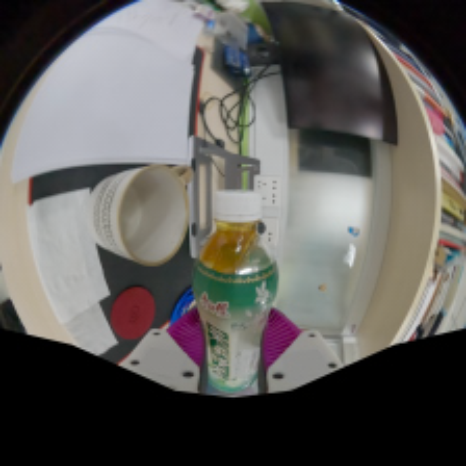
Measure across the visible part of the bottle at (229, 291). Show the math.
True size ≈ 4.6 cm
Endpoints: (194, 291), (275, 291)
Size in the image = 275 - 194 = 81 px
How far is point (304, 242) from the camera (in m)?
0.510
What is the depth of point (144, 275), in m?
0.234
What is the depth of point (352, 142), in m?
0.385
